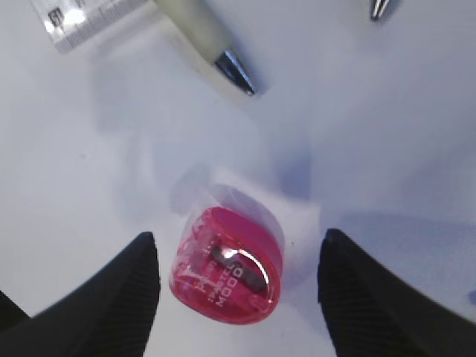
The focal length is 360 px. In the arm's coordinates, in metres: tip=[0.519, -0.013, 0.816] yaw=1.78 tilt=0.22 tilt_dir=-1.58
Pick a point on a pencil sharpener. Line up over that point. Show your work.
Pencil sharpener: pixel (227, 269)
Spot straight below the gripper: (241, 224)
Offset right in the image ≈ -0.004 m
Offset up in the image ≈ -0.014 m
Image right, in the arm's axes = (cos(yaw), sin(yaw)) = (cos(1.78), sin(1.78)) = (-0.208, 0.978)
Image up, in the arm's axes = (-sin(yaw), cos(yaw)) = (-0.978, -0.208)
Move = offset right × image right + offset up × image up = -0.004 × (-0.208, 0.978) + (-0.014) × (-0.978, -0.208) = (0.015, -0.001) m
Target = tip + move = (0.519, -0.013) + (0.015, -0.001) = (0.534, -0.014) m
Length of the move = √(0.015² + (-0.001)²) = 0.015 m
Already lined up (within 0.02 m)? 0.015 < 0.02, so yes
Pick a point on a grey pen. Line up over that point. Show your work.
Grey pen: pixel (192, 15)
Spot straight below the gripper: (241, 224)
Offset right in the image ≈ -0.018 m
Offset up in the image ≈ 0.069 m
Image right, in the arm's axes = (cos(yaw), sin(yaw)) = (cos(1.78), sin(1.78)) = (-0.208, 0.978)
Image up, in the arm's axes = (-sin(yaw), cos(yaw)) = (-0.978, -0.208)
Move = offset right × image right + offset up × image up = -0.018 × (-0.208, 0.978) + 0.069 × (-0.978, -0.208) = (-0.064, -0.032) m
Target = tip + move = (0.519, -0.013) + (-0.064, -0.032) = (0.455, -0.045) m
Length of the move = √((-0.064)² + (-0.032)²) = 0.072 m
Already lined up (within 0.02 m)? 0.072 ≥ 0.02, so no
